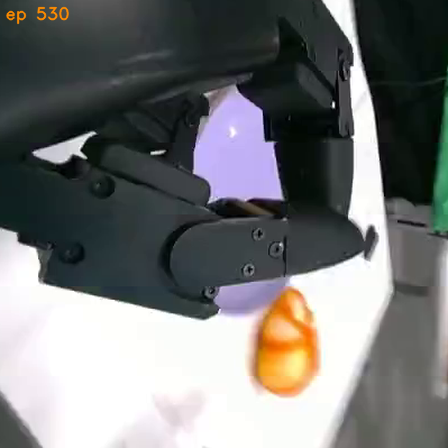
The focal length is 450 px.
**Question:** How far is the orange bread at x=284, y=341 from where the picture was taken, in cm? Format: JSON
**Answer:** {"result_cm": 42.7}

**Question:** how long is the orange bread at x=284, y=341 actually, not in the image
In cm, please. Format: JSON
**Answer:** {"result_cm": 10.3}

